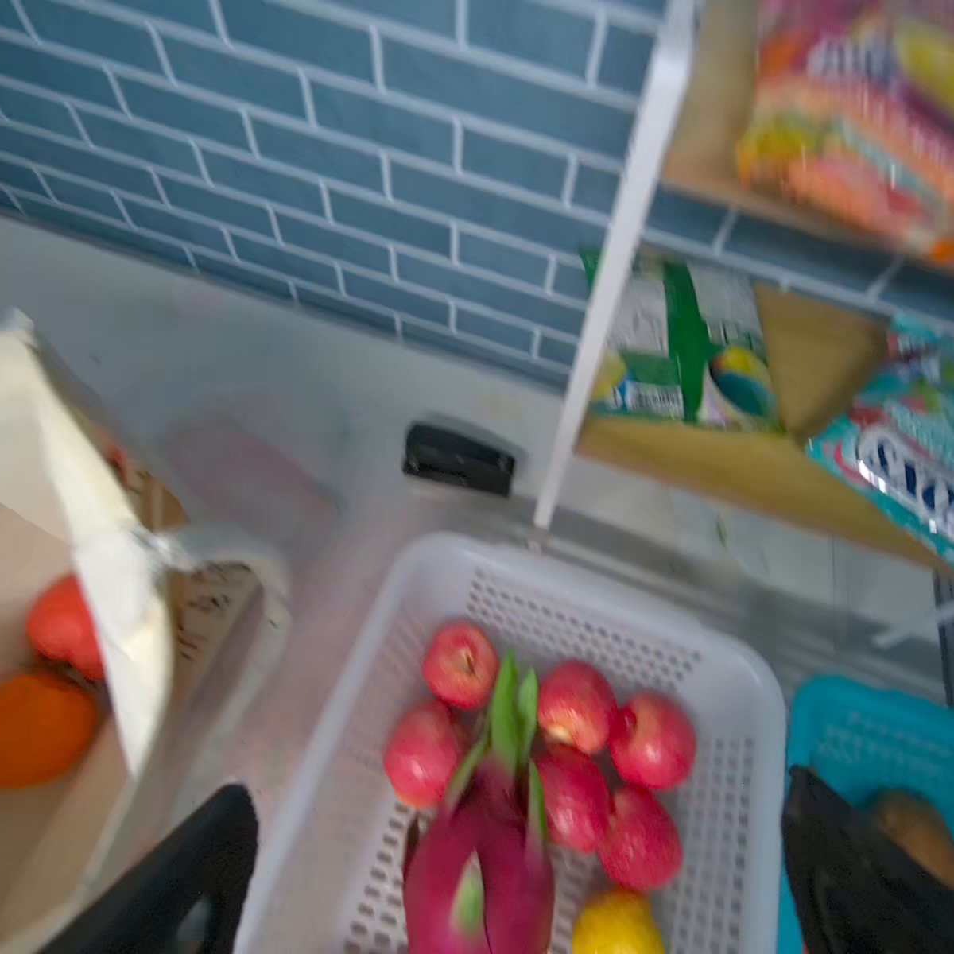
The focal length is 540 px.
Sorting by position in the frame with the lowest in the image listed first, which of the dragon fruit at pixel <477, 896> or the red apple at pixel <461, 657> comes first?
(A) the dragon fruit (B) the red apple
A

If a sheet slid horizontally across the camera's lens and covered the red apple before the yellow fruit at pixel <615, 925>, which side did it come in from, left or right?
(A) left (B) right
A

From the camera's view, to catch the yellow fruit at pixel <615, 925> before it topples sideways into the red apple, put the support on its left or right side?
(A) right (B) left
B

